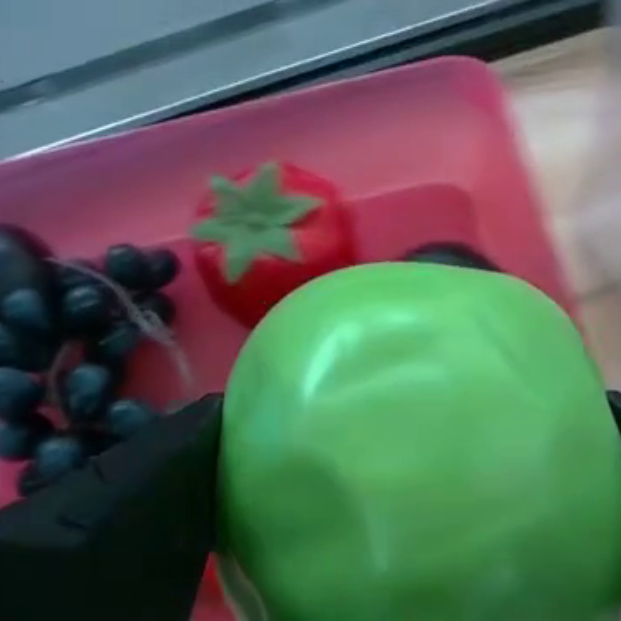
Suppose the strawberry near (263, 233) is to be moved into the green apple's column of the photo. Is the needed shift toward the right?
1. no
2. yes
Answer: 2
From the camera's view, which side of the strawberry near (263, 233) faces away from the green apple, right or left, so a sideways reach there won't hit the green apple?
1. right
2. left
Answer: 2
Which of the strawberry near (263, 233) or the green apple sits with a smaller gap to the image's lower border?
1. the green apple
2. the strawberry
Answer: 1
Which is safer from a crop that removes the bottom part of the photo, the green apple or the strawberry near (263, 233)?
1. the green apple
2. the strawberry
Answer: 2
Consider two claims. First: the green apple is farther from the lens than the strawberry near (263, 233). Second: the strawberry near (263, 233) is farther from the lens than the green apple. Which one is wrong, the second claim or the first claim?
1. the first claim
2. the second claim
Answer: 1
